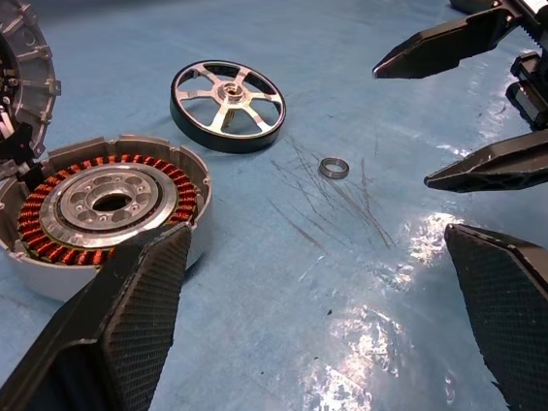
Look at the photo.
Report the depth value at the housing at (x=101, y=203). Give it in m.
0.181 meters
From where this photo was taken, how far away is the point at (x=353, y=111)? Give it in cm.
32.4 centimeters
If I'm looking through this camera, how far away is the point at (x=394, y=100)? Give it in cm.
34.9 centimeters
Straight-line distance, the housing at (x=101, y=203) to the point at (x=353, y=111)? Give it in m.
0.221 meters
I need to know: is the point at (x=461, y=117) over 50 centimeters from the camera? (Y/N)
N
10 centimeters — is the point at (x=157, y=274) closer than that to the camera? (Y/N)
Y
